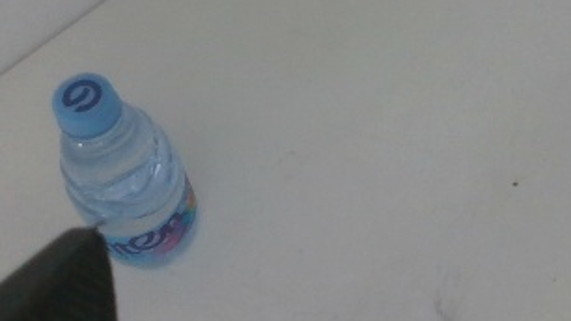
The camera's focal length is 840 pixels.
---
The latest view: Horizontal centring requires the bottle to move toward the right.
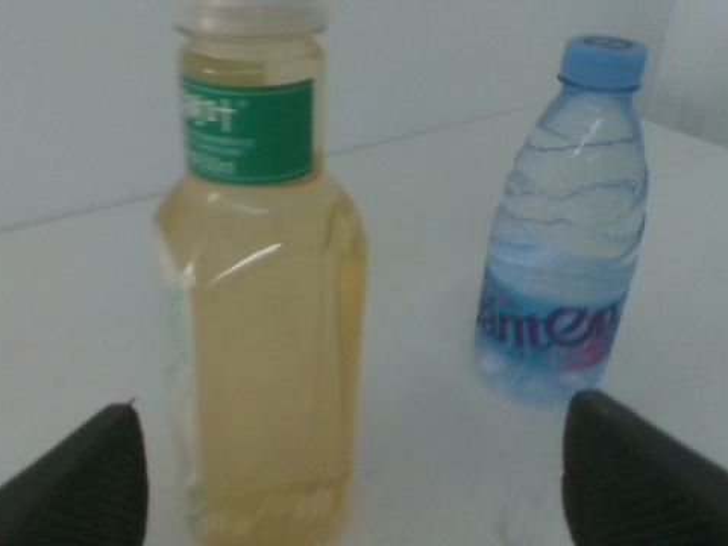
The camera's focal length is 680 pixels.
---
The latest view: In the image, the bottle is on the right.
